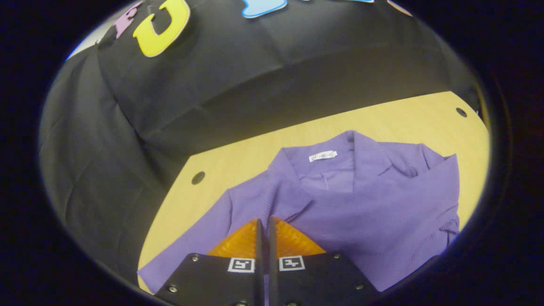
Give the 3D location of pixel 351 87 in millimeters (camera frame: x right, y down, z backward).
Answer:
(192, -176, -295)

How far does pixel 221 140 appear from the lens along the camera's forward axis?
487 mm

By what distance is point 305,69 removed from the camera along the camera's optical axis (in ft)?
0.938

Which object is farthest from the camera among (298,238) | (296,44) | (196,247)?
(296,44)

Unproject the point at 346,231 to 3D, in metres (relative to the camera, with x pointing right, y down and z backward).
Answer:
(0.089, 0.106, -0.142)

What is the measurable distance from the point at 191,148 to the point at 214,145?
0.396ft

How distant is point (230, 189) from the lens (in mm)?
277

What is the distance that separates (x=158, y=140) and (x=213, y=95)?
404mm

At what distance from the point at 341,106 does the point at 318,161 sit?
195mm

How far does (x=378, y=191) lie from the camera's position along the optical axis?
6.54 inches

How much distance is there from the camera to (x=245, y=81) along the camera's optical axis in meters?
0.330

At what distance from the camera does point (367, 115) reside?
299mm

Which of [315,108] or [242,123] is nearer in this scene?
[315,108]

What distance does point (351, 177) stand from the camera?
0.208 metres

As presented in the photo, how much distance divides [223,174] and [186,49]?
1.328 ft

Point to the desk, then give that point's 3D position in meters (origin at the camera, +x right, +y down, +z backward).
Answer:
[254, 159], at (-0.043, 0.017, -0.361)

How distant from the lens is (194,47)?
0.856 feet

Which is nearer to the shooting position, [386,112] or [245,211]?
[245,211]
